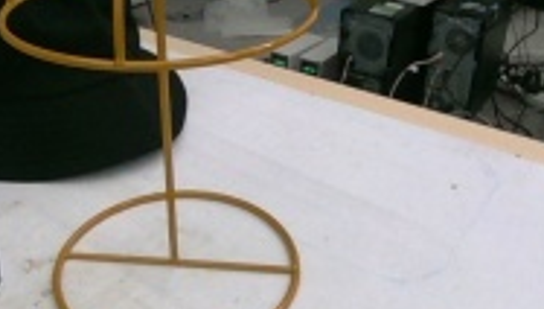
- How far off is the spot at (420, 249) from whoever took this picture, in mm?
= 437
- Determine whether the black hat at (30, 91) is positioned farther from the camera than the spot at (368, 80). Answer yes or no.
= no
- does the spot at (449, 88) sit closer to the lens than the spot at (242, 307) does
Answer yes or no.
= no
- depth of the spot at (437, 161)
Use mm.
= 531
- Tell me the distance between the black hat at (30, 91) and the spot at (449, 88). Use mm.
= 1570
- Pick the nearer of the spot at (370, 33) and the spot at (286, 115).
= spot at (286, 115)
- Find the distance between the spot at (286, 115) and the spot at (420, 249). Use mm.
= 207
